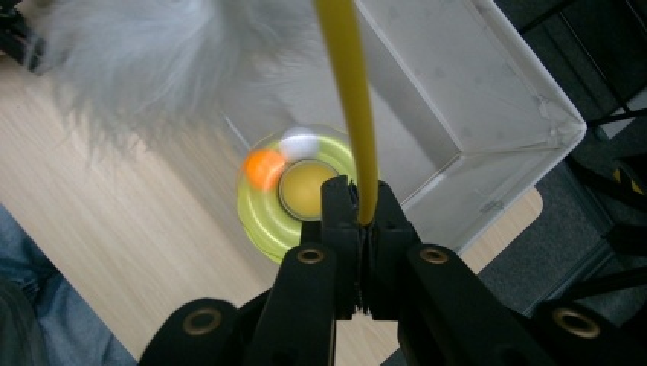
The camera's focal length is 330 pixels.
In this picture, how far from the camera is the spot at pixel [640, 151] in m? Answer in a sentence.
Answer: In camera coordinates, the spot at pixel [640, 151] has a depth of 1.32 m.
How far into the scene is the spot at pixel [586, 20], counting from the camera in m? Answer in a sentence.
Answer: The depth of the spot at pixel [586, 20] is 1.30 m.
With the spot at pixel [273, 57] as zero, what's the depth of the spot at pixel [577, 154] in m? Answer in a sentence.
Answer: Relative to the camera, the spot at pixel [577, 154] is deeper than the spot at pixel [273, 57] by 0.82 m.
